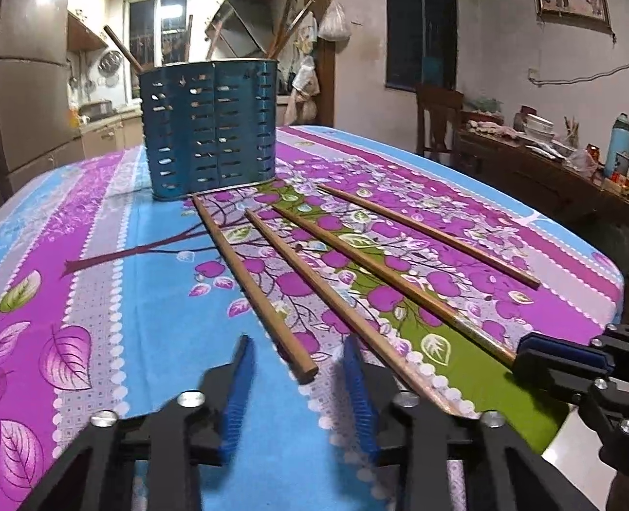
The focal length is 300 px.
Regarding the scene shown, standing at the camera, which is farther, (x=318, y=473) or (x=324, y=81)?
(x=324, y=81)

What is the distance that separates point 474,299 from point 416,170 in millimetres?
301

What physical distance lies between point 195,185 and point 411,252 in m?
0.221

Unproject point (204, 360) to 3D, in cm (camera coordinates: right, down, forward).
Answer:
(-5.0, 4.8, 12.4)

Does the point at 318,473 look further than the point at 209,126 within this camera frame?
No

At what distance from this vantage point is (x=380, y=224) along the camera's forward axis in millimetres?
252

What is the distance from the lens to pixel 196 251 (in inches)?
7.91

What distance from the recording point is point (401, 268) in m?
0.195

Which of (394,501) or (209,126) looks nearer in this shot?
(394,501)

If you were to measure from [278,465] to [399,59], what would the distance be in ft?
6.774

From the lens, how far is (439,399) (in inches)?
4.35

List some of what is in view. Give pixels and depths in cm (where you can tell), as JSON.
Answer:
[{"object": "blue slotted holder", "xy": [211, 137], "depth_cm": 27.2}, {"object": "cluttered side table", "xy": [556, 166]}, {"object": "floral tablecloth", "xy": [151, 321], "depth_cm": 14.0}, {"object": "chair", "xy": [438, 122], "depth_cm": 180.5}]

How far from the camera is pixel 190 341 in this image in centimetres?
13.2

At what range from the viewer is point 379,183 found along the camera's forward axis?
34.9 cm

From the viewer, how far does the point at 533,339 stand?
0.113m

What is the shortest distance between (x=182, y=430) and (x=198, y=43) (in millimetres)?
3800

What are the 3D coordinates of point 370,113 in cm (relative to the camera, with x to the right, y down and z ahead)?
(33.7, -83.9, 161.1)

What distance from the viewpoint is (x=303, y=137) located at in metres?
0.593
